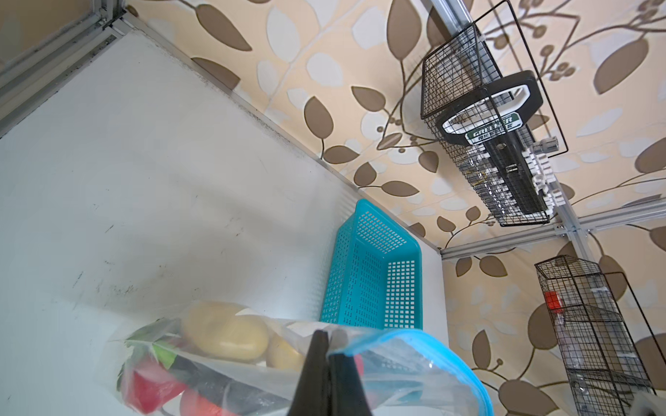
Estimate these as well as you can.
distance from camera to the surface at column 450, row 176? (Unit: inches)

Approximately 27.5 in.

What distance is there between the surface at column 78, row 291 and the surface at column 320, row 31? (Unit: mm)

It comes to 527 mm.

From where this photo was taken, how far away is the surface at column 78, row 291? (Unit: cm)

It's 30.7 cm away.

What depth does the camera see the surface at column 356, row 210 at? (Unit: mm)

That's 561 mm.

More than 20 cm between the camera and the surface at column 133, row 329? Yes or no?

yes

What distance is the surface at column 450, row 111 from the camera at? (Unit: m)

I'd estimate 0.366 m.

